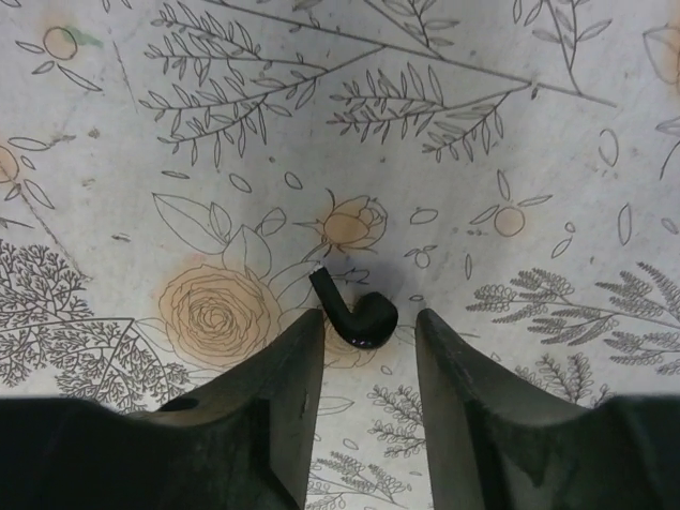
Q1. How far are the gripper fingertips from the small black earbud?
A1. 0.4 cm

